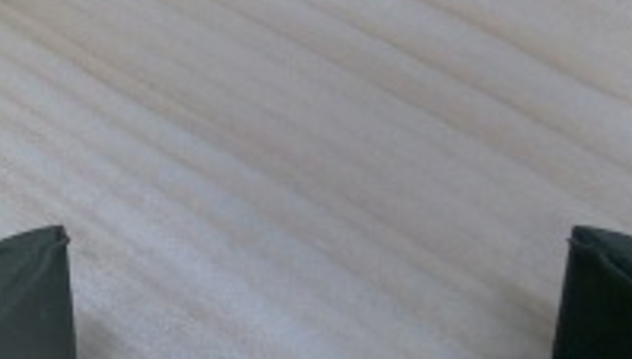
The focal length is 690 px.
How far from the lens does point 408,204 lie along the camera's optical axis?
12.0 cm

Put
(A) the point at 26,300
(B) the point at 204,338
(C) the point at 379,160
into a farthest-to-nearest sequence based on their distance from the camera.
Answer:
(C) the point at 379,160 → (B) the point at 204,338 → (A) the point at 26,300

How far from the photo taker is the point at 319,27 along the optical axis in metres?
0.142

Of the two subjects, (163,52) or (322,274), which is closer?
(322,274)

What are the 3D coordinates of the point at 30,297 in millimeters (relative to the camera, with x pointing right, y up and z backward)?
(-32, -13, -73)

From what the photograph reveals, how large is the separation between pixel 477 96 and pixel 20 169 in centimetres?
8.5

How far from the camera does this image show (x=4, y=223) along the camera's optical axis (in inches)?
4.40

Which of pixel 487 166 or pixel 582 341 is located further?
pixel 487 166

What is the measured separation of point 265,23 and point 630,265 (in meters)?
0.086

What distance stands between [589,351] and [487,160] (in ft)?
0.156

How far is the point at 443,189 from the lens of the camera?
0.122 meters

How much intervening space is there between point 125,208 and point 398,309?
48 mm

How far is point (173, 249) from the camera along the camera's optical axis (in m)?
0.112

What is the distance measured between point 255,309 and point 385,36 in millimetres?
64

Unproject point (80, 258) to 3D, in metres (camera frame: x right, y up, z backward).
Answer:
(-0.039, -0.013, -0.109)

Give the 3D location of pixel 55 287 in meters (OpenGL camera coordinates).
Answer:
(-0.032, -0.013, -0.081)

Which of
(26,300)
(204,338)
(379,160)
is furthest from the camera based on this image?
(379,160)

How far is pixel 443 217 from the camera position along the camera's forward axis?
0.119 meters

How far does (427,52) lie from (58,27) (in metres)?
0.074

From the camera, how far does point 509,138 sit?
13.0 centimetres

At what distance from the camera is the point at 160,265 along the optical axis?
0.110m

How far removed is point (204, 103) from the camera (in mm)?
129

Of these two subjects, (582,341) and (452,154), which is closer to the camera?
(582,341)
